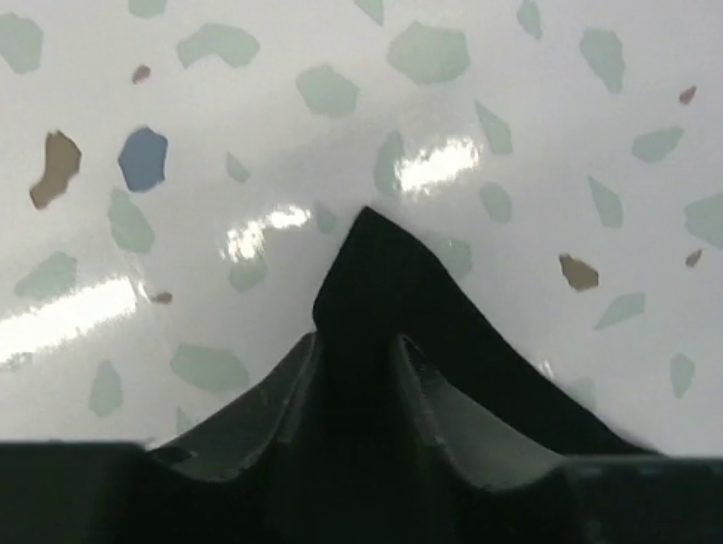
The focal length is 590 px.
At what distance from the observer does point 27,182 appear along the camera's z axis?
0.473 feet

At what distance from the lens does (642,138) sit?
0.493 ft

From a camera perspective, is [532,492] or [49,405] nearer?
[532,492]

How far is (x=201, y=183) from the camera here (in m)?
0.146

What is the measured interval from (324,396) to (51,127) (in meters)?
0.096

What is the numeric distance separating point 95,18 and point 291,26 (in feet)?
0.155

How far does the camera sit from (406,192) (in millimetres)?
149

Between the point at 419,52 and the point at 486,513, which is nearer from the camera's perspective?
the point at 486,513

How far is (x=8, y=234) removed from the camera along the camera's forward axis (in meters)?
0.146

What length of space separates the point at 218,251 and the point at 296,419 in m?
0.063

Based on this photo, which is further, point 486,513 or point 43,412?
point 43,412

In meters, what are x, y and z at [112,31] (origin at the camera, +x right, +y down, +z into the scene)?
(-0.060, -0.058, 0.141)

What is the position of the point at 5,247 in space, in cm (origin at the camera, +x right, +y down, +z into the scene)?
(-9.0, -0.6, 14.6)

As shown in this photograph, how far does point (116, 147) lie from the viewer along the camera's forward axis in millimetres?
144

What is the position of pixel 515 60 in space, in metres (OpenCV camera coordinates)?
(0.039, -0.053, 0.146)

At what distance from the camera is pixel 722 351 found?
15.9 cm

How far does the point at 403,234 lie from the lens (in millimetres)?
149

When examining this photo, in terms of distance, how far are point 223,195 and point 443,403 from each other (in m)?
0.080

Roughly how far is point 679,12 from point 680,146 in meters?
0.033

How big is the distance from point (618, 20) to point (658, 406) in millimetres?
103

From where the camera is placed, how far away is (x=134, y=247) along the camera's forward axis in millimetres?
148
